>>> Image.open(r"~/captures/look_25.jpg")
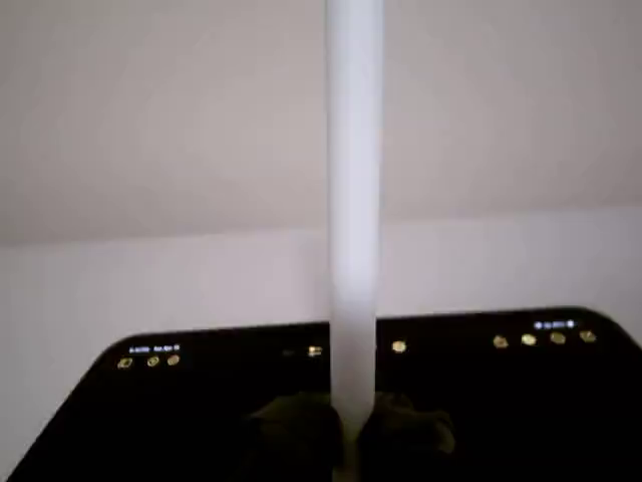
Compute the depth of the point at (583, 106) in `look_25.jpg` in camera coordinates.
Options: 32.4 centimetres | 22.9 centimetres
22.9 centimetres
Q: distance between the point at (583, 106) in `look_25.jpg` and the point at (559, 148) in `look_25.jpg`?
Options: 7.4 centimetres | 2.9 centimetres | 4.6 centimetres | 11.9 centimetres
2.9 centimetres
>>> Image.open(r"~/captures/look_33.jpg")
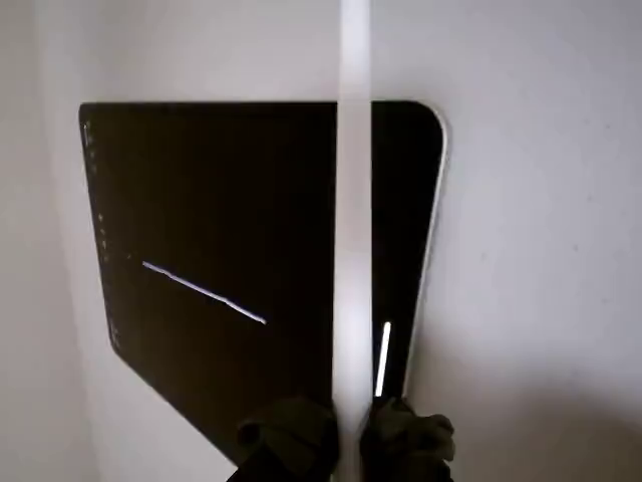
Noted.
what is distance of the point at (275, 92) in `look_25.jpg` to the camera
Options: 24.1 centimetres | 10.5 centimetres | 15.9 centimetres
24.1 centimetres
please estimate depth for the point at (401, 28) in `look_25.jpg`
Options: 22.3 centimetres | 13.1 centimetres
22.3 centimetres
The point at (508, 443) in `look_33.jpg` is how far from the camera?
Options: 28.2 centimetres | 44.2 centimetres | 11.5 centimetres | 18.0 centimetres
11.5 centimetres
